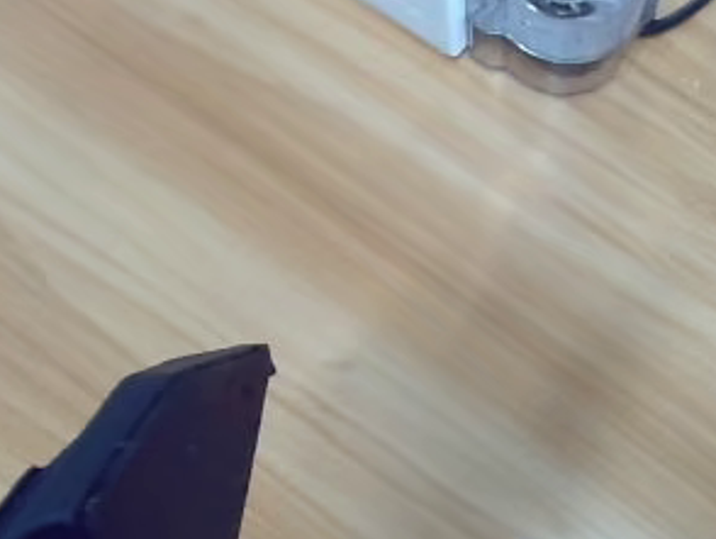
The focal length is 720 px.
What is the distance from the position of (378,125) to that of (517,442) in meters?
0.165

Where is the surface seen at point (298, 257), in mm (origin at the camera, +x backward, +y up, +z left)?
(-351, 5, 26)

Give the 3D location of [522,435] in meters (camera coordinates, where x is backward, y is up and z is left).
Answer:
(-0.305, -0.071, -0.070)

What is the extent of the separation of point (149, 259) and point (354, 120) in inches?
4.47

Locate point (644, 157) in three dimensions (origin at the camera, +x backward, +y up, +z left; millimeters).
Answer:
(-340, 56, -136)

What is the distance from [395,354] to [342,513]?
0.073m

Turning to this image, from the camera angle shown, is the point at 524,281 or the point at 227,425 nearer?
the point at 227,425

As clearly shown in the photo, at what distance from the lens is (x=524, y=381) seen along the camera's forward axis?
1.027ft

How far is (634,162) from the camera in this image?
340mm

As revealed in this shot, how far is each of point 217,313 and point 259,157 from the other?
0.077 m

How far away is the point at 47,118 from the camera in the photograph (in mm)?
395

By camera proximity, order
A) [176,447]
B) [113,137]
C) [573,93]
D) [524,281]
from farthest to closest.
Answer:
1. [113,137]
2. [573,93]
3. [524,281]
4. [176,447]

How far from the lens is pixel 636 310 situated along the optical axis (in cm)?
31.5

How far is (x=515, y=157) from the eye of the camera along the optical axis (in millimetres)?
351

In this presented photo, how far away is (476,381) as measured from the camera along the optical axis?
12.48 inches

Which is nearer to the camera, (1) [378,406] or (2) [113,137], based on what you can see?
(1) [378,406]

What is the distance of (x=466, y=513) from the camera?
29.8cm

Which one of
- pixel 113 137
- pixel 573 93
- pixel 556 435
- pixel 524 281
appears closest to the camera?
pixel 556 435

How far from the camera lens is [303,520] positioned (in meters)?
0.310

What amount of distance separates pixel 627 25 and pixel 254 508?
0.267 metres

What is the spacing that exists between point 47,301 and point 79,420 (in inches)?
2.26

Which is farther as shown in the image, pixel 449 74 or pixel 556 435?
pixel 449 74

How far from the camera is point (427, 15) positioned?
1.166 ft
